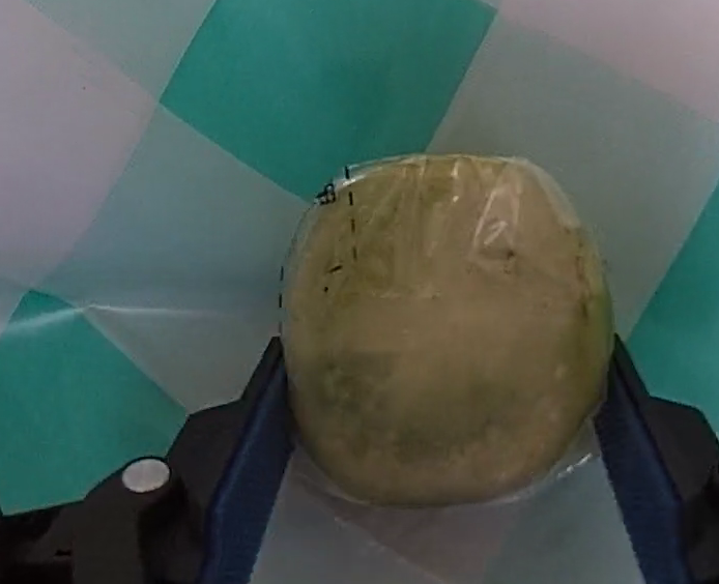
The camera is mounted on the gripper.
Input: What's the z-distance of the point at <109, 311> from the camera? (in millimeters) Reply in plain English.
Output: The depth of the point at <109, 311> is 134 mm.
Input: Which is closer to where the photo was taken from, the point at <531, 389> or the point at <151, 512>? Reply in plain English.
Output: In this photo, of the point at <531, 389> and the point at <151, 512>, the one closer to the camera is the point at <151, 512>.
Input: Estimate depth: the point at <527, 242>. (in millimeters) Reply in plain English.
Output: Along the camera's viewing axis, the point at <527, 242> is 101 mm out.
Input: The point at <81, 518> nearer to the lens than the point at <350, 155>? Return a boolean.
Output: True
